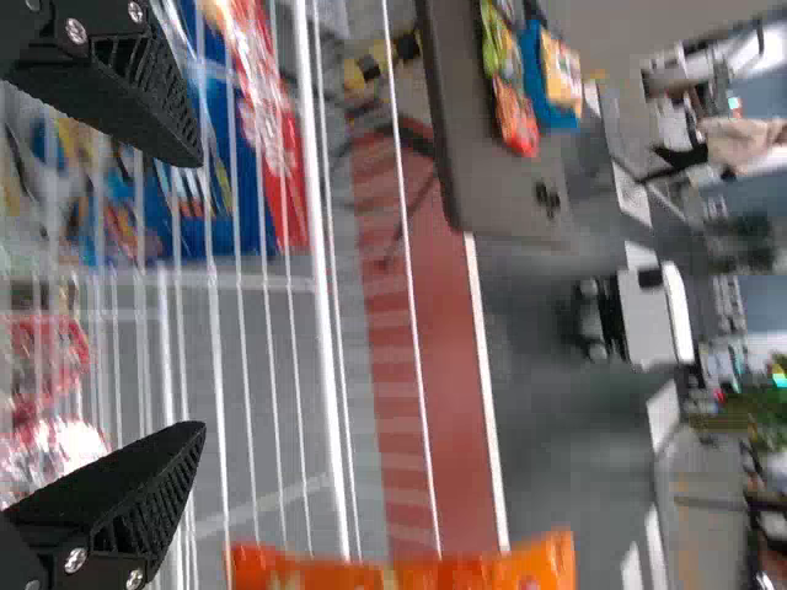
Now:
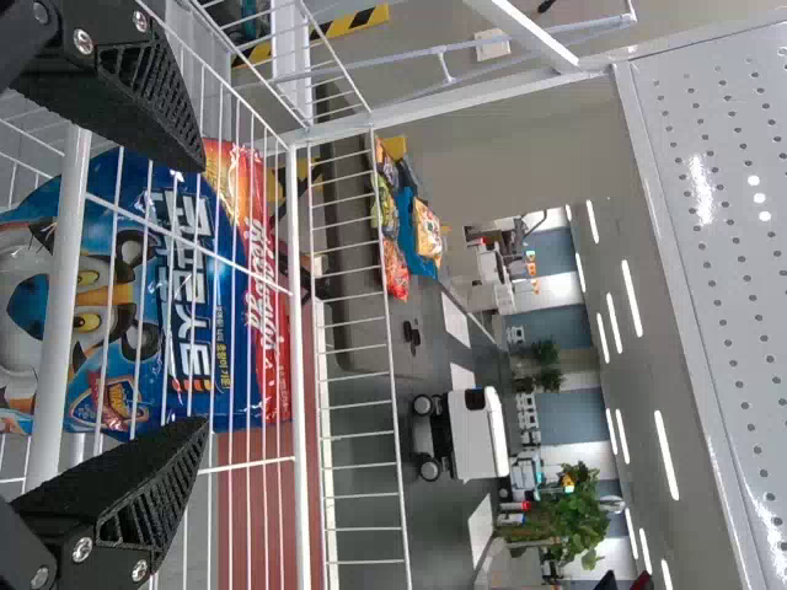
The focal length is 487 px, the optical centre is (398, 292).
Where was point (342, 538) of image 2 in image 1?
[502, 413]
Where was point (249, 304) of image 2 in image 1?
[244, 120]
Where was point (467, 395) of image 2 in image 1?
[641, 274]
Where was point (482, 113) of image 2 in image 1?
out of view
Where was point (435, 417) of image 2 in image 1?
[604, 299]
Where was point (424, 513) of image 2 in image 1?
[594, 395]
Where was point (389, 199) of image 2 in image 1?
[506, 37]
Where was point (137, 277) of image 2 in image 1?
hidden
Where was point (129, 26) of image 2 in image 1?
on the gripper
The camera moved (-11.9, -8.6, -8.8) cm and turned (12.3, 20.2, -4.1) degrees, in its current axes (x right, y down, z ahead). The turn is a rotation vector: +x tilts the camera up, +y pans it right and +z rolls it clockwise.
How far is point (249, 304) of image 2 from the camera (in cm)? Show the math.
In image 1: (244, 120)
Lens distortion: small
Corrected for the turn = (244, 120) rotated by (-12.3, -20.2, 4.1) degrees = (50, 192)
Shift in x = 50 - 249 = -199 px
Pixels from centre = 50 - 398 = -348 px
Depth = (focal length * move right - pixels from centre * move ahead) / shift = (487 * (-11.9) - (-348) * (-8.8)) / (-199) = (-5795.3 - 3062.4) / (-199) = -8857.7 / (-199) = 44.5 cm
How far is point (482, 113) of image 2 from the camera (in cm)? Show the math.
In image 1: out of view, so can't triangulate
Depth by eye ~ 170.3 cm
